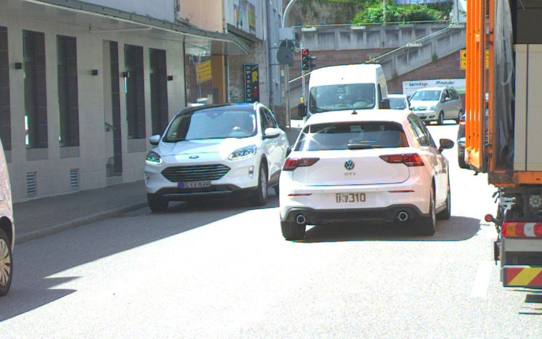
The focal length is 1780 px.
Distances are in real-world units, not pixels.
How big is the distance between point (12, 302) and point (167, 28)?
18.3 metres

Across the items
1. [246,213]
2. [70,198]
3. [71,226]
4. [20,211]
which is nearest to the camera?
[20,211]

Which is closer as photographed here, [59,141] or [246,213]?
[246,213]

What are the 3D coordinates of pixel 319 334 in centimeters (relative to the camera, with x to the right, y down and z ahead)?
(33, 110, 1196)

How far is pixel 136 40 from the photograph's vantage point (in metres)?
35.7

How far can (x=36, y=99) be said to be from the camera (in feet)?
96.9

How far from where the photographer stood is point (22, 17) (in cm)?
2905

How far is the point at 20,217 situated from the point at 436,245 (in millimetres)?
5101

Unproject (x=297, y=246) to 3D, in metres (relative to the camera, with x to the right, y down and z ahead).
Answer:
(0.28, 0.83, 19.53)

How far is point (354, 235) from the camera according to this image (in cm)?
2059

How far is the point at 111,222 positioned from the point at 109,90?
7.71 m

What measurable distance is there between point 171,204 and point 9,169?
1249 cm

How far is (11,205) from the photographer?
51.7ft

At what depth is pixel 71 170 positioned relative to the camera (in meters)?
31.4

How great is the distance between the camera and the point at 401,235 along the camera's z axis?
20314 mm

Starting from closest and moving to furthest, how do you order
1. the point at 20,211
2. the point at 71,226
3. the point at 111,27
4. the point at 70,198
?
the point at 20,211 → the point at 71,226 → the point at 70,198 → the point at 111,27

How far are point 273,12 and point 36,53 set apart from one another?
30676mm

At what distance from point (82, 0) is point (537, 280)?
16093 millimetres

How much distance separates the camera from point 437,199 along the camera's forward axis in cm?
1936

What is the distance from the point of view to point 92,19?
31.2 m

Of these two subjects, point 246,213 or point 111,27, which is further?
point 111,27

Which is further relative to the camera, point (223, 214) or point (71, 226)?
point (223, 214)

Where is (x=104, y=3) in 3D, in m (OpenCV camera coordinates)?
(-3.13, -3.11, 33.67)
